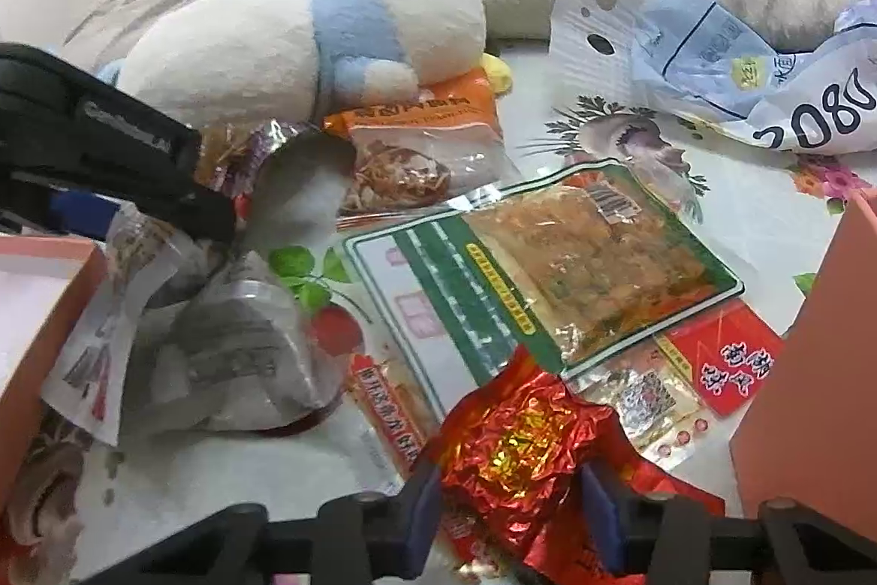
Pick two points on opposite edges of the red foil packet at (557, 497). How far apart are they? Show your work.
True span ≈ 5.1 cm
Opposite edges: (512, 553), (619, 423)
Apparent span = √((619 − 512)² + (553 − 423)²) = 168 px
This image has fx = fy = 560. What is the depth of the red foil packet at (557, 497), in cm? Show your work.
Distance from the camera = focal length × true span ÷ apparent span = 560 × 5.1 ÷ 168 = 17.0 cm
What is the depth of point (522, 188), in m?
0.26
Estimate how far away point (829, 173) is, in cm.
28.9
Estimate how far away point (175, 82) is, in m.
0.22
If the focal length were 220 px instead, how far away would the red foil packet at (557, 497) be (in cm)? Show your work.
Distance from the camera = focal length × true span ÷ apparent span = 220 × 5.1 ÷ 168 = 6.7 cm
